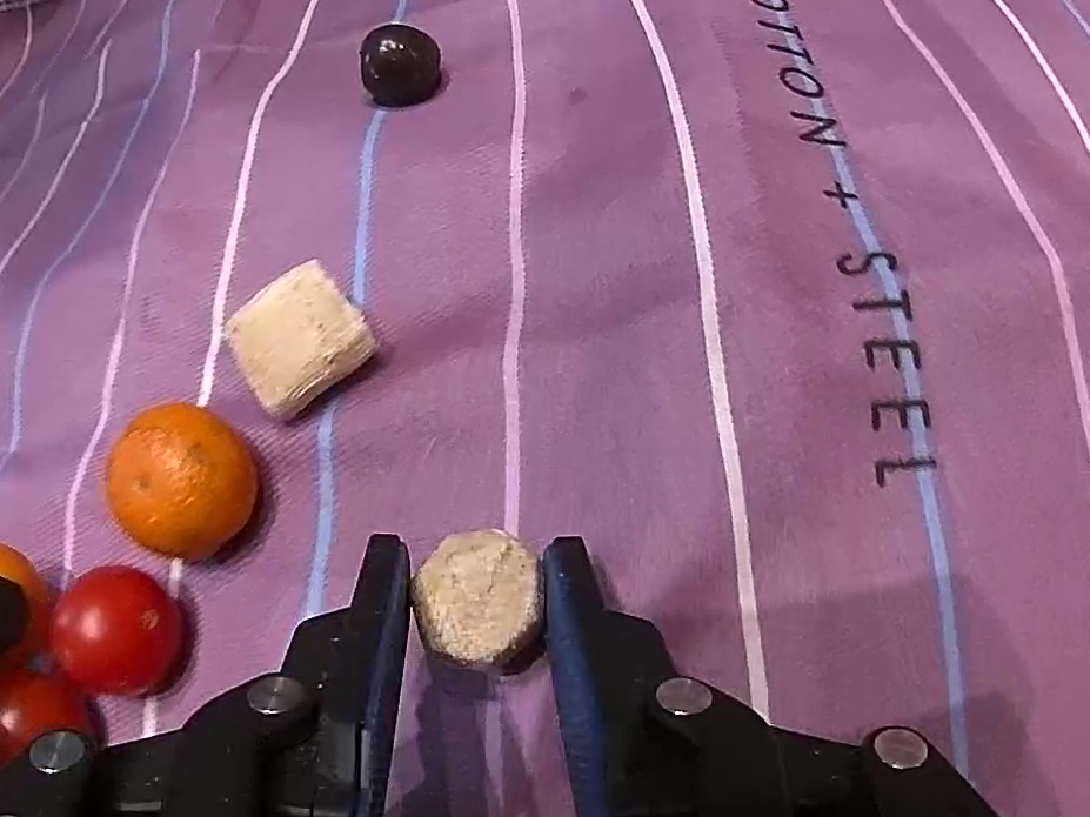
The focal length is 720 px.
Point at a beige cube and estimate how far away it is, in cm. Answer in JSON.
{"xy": [300, 336], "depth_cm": 15.9}
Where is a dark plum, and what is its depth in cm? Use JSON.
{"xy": [399, 62], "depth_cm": 20.9}
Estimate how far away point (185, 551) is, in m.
0.150
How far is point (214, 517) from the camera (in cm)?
14.8
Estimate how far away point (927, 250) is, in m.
0.137
